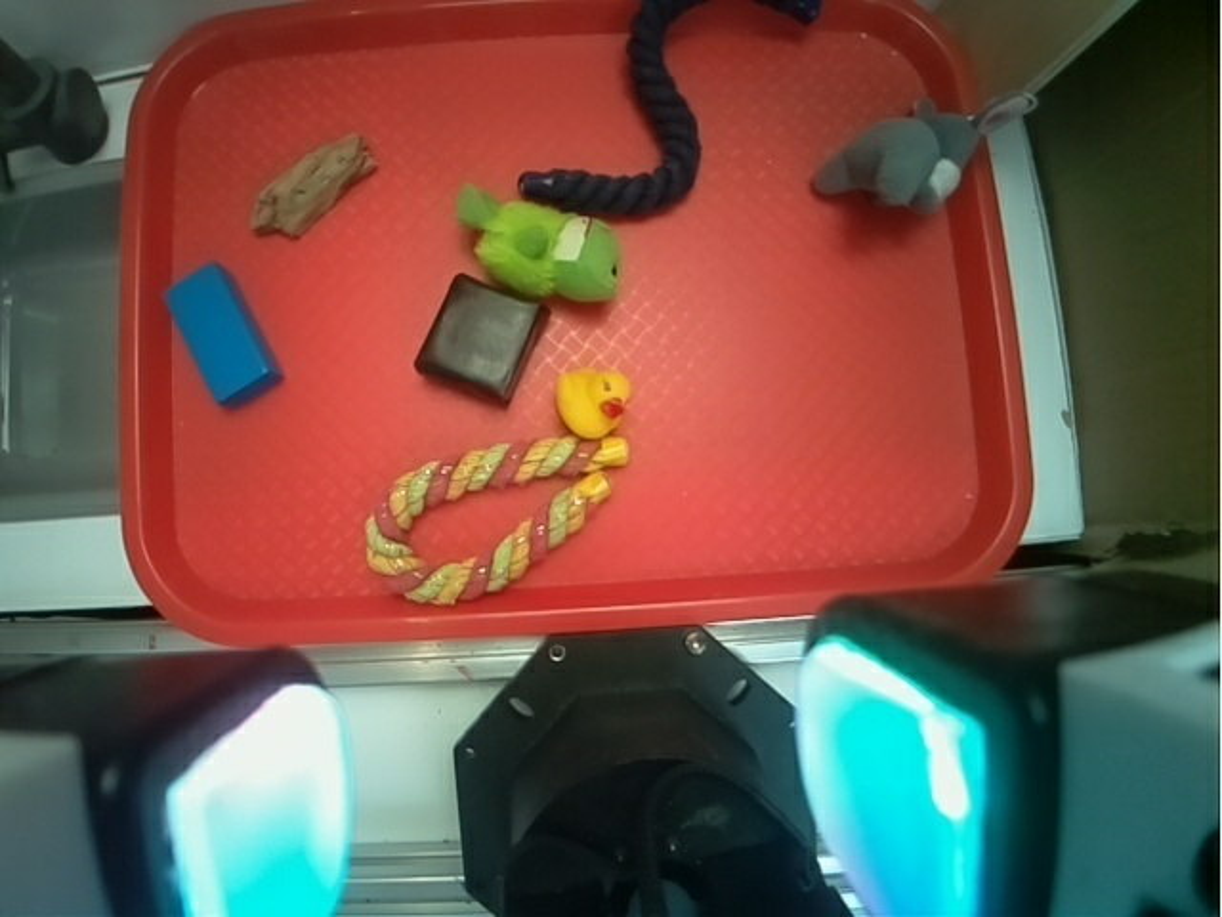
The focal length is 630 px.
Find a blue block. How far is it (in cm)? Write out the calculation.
Position in the image: (226, 335)
Opposite edges: (190, 352), (253, 319)
Span in pixels = √((253 - 190)² + (352 - 319)²) = 71 px
True span ≈ 3.3 cm
Depth = focal length · true span / span in pixels = 630 · 3.3 / 71 = 29.3 cm
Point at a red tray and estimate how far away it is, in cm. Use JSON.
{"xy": [802, 516], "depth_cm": 29.1}
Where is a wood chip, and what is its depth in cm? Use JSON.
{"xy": [314, 188], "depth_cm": 28.5}
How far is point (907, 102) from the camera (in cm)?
30.3
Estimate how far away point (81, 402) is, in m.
0.291
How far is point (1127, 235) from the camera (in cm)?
26.1
